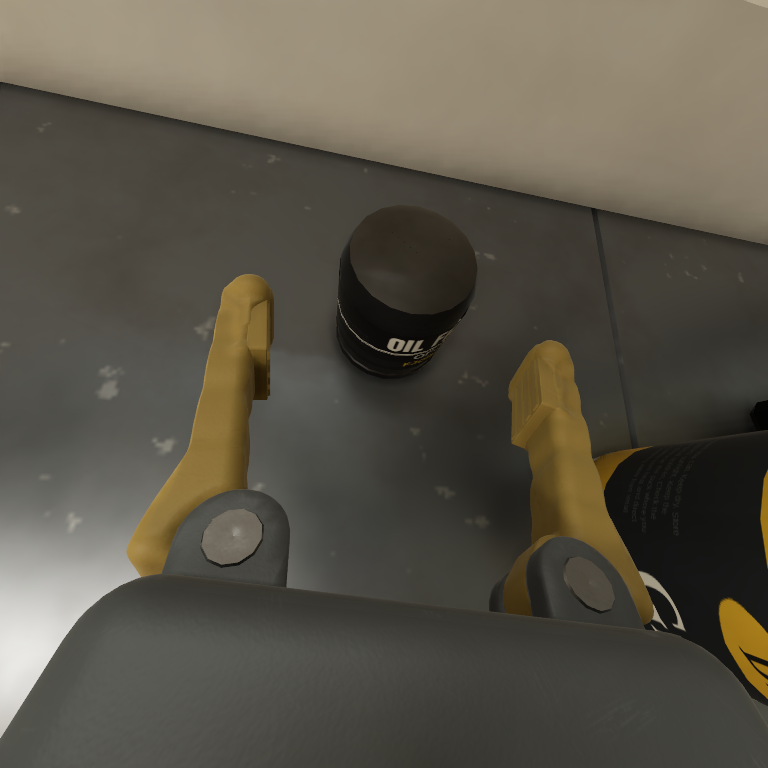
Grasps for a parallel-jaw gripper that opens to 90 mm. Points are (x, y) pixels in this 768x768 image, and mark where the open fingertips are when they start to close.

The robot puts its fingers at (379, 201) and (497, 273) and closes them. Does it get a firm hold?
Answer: No

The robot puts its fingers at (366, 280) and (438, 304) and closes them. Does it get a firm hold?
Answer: No

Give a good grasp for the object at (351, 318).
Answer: [[330, 265], [473, 319]]

